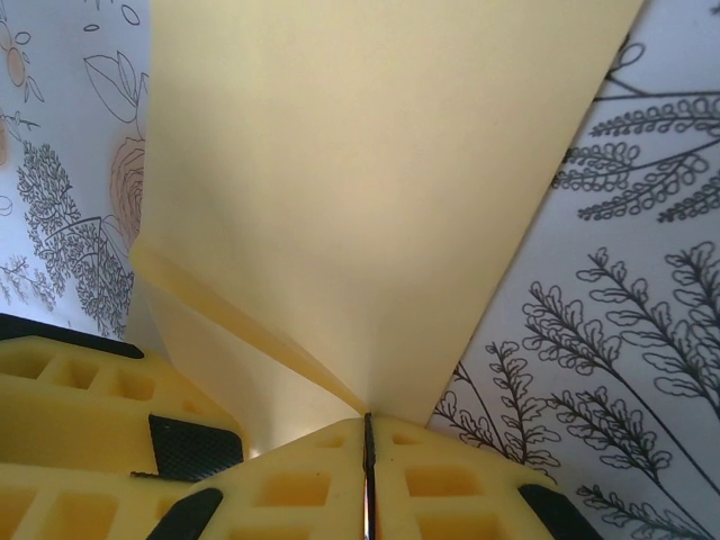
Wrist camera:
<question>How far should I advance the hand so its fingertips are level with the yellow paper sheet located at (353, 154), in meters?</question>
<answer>0.011 m or so.</answer>
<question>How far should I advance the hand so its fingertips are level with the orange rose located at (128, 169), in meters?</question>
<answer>0.053 m or so.</answer>
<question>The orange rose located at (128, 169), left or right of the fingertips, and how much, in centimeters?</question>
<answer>It comes to 6.6 cm to the left.</answer>
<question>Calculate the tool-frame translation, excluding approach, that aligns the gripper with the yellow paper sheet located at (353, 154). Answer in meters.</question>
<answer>You'd move 0.003 m to the left and 0.057 m up.</answer>
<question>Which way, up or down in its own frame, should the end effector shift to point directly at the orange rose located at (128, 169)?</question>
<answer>In the tool frame, pointing straight at the orange rose located at (128, 169) requires the gripper to move up.</answer>
